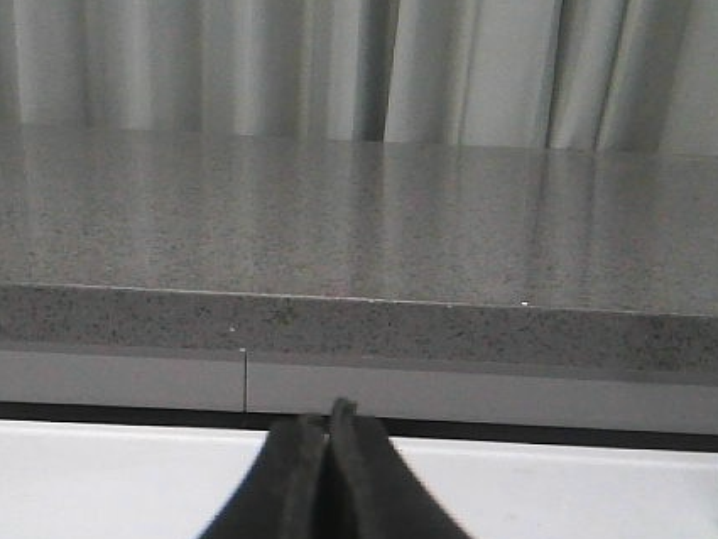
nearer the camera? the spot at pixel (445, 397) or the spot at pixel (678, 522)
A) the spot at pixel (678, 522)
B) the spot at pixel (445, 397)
A) the spot at pixel (678, 522)
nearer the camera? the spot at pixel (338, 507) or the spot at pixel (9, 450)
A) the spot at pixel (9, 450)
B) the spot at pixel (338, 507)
B) the spot at pixel (338, 507)
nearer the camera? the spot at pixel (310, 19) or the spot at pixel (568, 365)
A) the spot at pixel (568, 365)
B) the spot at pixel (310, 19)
A) the spot at pixel (568, 365)
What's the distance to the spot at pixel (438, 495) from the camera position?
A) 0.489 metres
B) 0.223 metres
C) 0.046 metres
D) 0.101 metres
A) 0.489 metres
